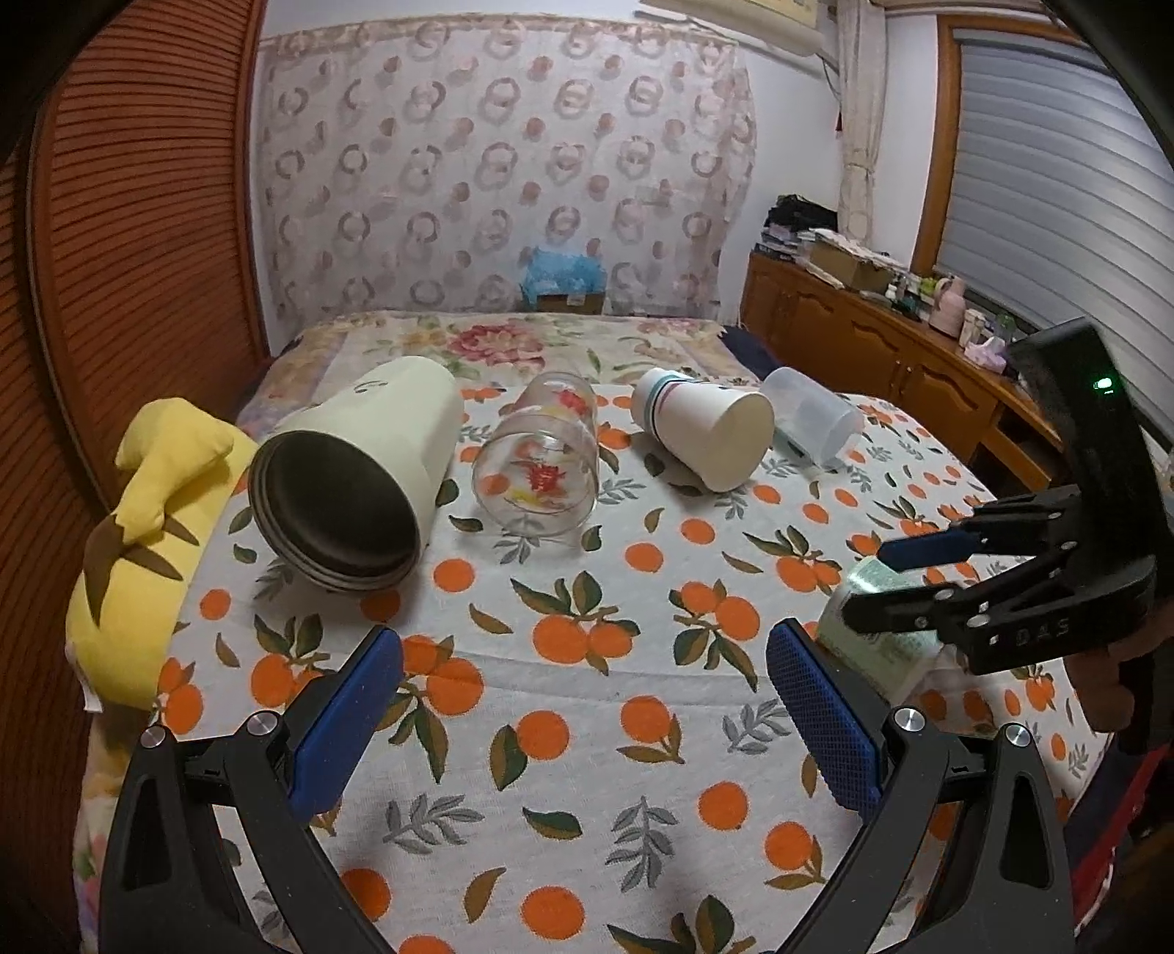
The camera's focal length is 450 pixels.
Question: Q: distance between the white paper cup at column 719, row 432 and the cream cylindrical mug at column 344, row 481? Give it in centimetres. Answer in JSON.
Answer: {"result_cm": 21.9}

Question: Let me know the length of the white paper cup at column 719, row 432. Give it in centimetres. Answer in JSON.
Answer: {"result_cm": 9.9}

